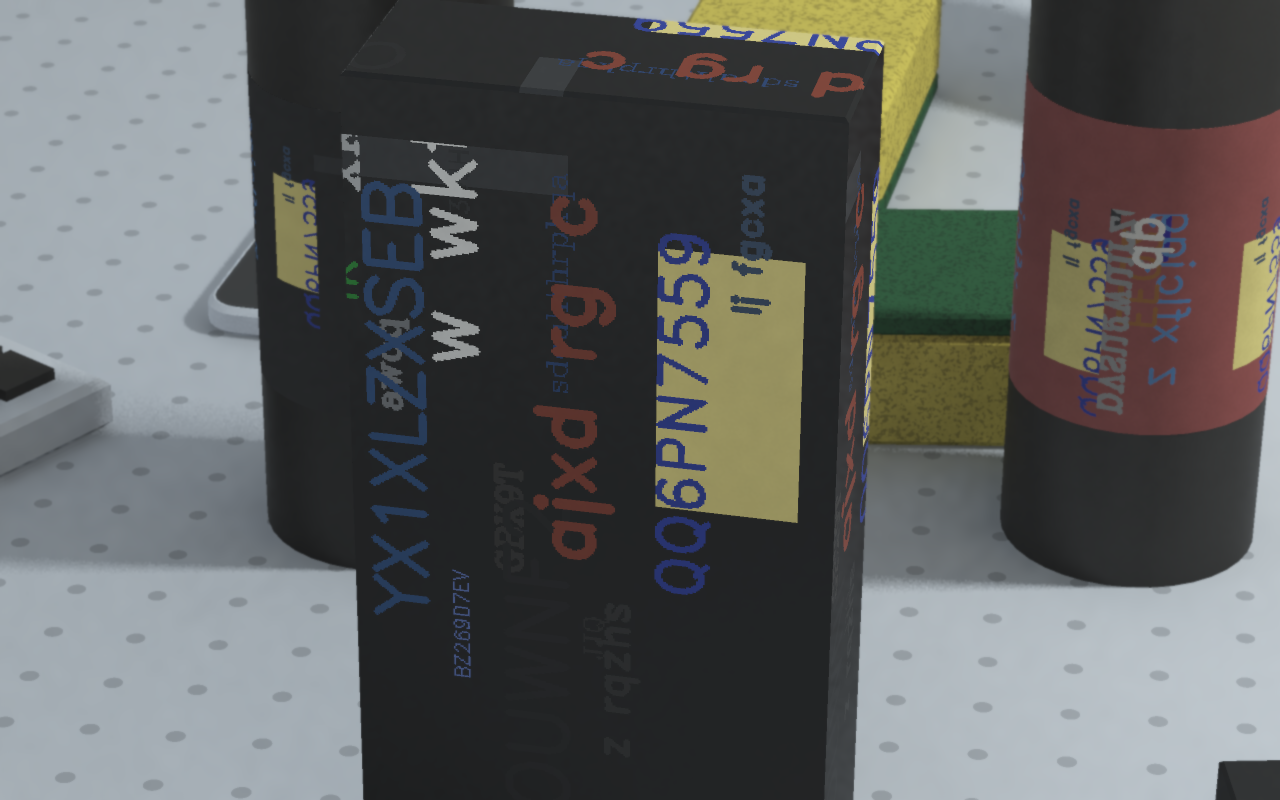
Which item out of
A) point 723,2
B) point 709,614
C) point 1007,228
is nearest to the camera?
point 709,614

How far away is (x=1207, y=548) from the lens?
2.779 ft

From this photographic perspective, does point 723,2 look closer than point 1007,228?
No

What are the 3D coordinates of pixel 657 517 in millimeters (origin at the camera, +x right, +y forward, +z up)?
(3, 666, -21)

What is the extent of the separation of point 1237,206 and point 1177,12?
0.163 ft

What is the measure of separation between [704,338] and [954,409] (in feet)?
0.86

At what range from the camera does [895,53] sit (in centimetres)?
104.3

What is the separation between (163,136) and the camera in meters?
1.07

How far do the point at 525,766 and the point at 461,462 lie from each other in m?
0.07

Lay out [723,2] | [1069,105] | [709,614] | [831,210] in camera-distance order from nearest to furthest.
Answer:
[831,210] → [709,614] → [1069,105] → [723,2]

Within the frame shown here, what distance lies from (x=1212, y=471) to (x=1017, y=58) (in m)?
0.32

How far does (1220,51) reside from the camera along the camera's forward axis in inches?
30.97

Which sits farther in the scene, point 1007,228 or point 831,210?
point 1007,228

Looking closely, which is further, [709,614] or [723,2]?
[723,2]

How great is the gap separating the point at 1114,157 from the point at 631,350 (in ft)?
0.61

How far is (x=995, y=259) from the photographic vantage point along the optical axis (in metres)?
0.92

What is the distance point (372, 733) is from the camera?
2.303 ft

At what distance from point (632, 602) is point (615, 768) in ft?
0.12

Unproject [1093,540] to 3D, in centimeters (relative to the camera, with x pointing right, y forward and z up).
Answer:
(10.4, 84.4, -3.2)

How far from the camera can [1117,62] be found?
31.12 inches

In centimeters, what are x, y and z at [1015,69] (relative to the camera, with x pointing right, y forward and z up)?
(11.5, 112.4, 10.1)

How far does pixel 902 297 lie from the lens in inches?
35.34

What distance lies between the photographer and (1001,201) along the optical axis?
1038mm
